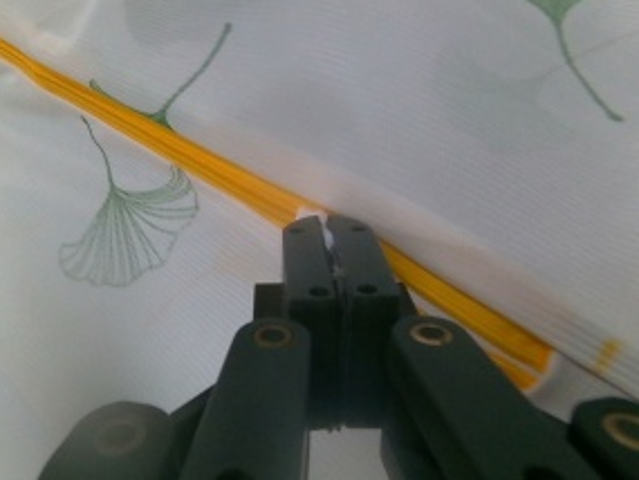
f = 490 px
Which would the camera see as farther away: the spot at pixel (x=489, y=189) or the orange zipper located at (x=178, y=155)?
orange zipper located at (x=178, y=155)
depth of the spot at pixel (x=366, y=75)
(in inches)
5.5
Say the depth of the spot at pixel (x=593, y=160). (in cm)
10.3
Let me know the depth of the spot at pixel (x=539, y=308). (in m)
0.103
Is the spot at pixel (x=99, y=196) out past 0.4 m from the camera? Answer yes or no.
No.
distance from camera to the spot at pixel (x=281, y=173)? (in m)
0.155
